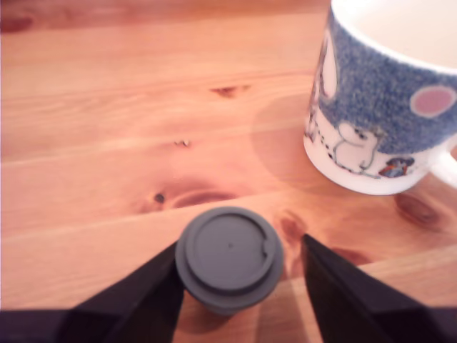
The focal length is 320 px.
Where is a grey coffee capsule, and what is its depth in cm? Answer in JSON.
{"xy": [229, 259], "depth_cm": 10.3}
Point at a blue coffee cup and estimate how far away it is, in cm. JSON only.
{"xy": [379, 108], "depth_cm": 12.9}
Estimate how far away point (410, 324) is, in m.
0.062
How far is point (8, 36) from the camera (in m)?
0.250
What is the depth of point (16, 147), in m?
0.181
